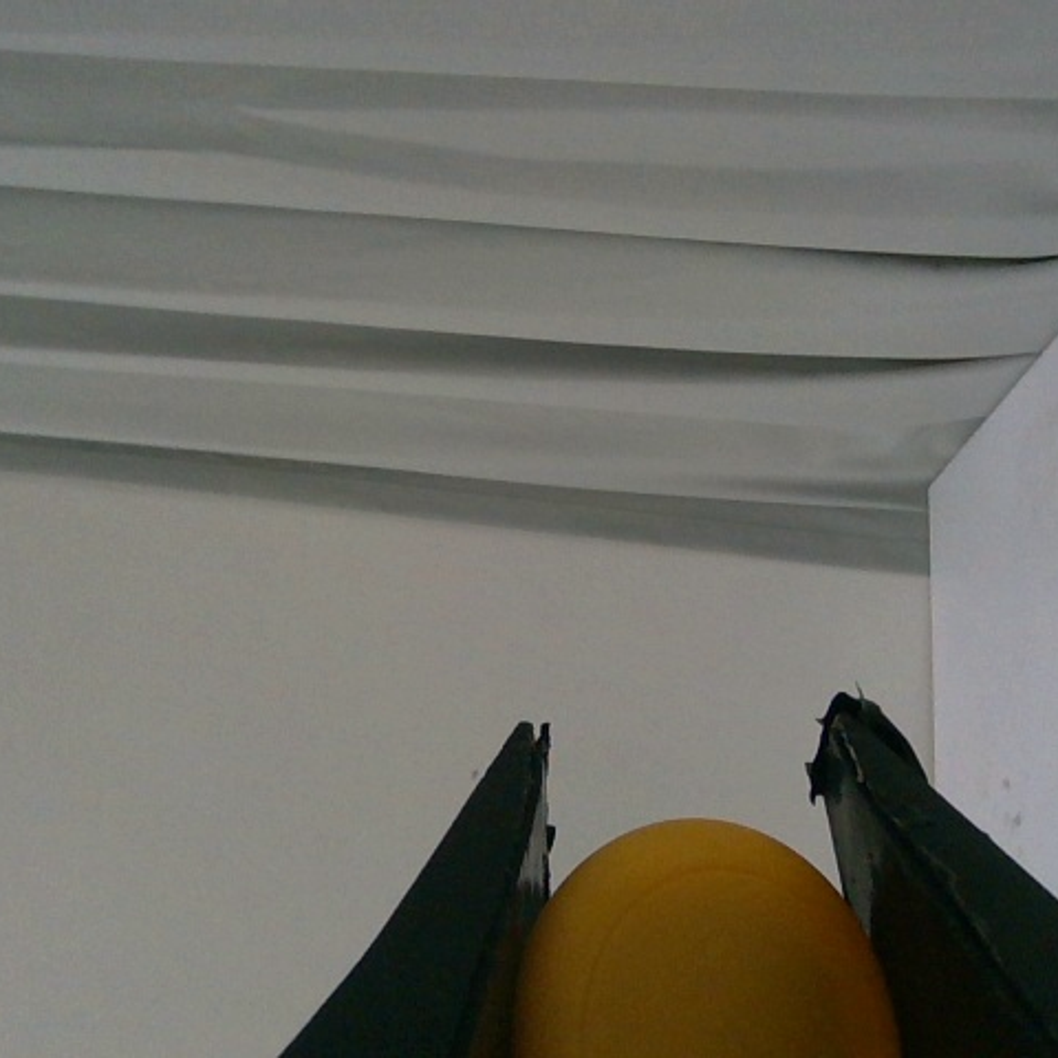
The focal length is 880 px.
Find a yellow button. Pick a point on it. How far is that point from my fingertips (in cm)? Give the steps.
Where the fingertips would meet: pixel (646, 736), depth ≈ 10.0 cm
Yellow button: pixel (695, 942), depth ≈ 7.7 cm
Forward = object depth - fingertip depth = 7.7 - 10.0 = -2.3 cm
Right of the fingertips ≈ 0.2 cm
Down from the fingertips ≈ 1.3 cm
Total distance = √(forward² + right² + down²) = √((-2.3)² + 0.2² + 1.3²) = 2.6 cm
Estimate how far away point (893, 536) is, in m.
0.881
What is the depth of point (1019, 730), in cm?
64.2
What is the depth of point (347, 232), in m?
0.534
